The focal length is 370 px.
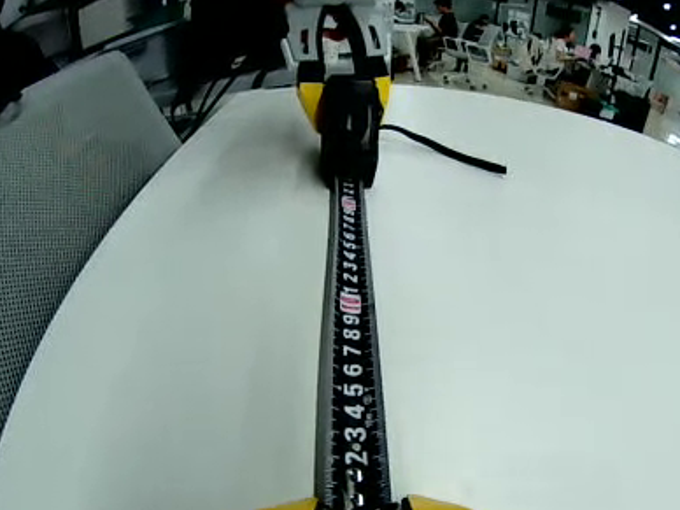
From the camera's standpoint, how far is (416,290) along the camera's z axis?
20.4cm

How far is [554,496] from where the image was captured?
10.8cm

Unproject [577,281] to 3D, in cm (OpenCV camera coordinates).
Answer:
(15.8, 1.1, 21.1)

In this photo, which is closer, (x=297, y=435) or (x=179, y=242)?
(x=297, y=435)

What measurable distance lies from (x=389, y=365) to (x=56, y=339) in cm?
20.6

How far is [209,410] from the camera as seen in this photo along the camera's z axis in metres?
0.148

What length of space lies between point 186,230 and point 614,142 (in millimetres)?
654

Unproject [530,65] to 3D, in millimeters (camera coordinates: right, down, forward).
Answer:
(2492, -2758, 4169)

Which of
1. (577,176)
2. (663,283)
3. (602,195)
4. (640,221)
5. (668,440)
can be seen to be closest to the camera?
(668,440)

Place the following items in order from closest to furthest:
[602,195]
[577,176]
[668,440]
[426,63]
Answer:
[668,440], [602,195], [577,176], [426,63]

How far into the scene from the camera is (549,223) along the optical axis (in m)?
0.264

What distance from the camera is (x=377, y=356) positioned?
0.522 ft

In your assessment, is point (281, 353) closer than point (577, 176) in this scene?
Yes

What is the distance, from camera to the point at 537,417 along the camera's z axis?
13.8 cm

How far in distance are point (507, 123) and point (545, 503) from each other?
0.495 meters

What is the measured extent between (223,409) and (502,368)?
0.436 feet

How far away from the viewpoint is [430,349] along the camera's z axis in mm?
171

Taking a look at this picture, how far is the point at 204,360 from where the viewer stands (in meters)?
0.170

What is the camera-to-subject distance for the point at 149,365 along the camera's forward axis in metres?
0.167

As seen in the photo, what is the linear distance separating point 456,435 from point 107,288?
0.751ft

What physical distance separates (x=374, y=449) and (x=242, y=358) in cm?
8.1

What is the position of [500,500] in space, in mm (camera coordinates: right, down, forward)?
(62, 93, 111)
